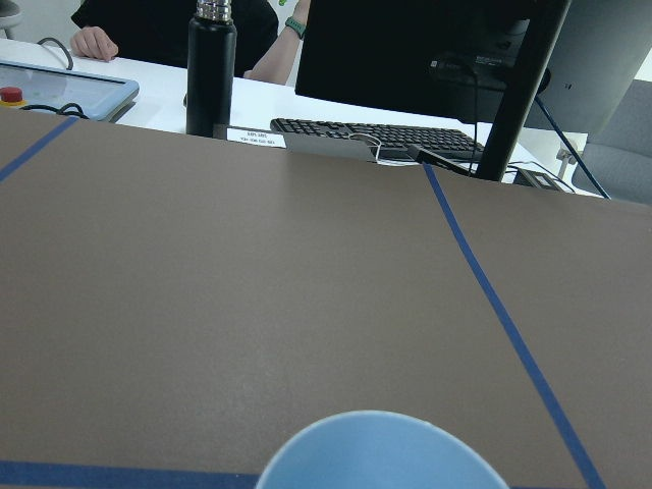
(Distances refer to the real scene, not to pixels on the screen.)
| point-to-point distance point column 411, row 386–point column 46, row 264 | 24.3 centimetres |
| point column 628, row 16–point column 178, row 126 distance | 70.8 centimetres |
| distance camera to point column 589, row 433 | 26.8 centimetres |
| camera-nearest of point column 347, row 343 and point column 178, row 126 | Point column 347, row 343 |
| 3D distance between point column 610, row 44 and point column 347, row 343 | 65.4 centimetres |
